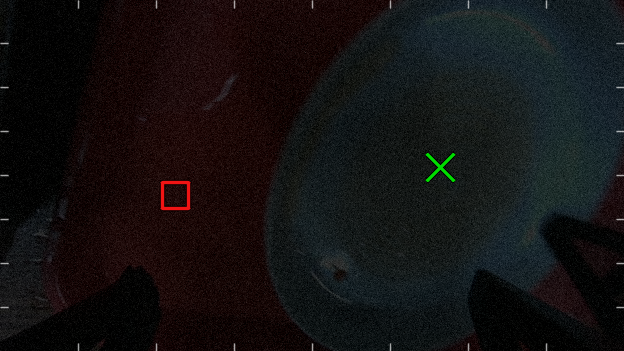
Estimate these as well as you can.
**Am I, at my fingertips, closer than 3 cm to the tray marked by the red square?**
no

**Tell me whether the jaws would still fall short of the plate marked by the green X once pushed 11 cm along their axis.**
no

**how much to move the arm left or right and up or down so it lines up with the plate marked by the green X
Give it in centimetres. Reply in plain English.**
About 6.0 cm right and 1.1 cm up.

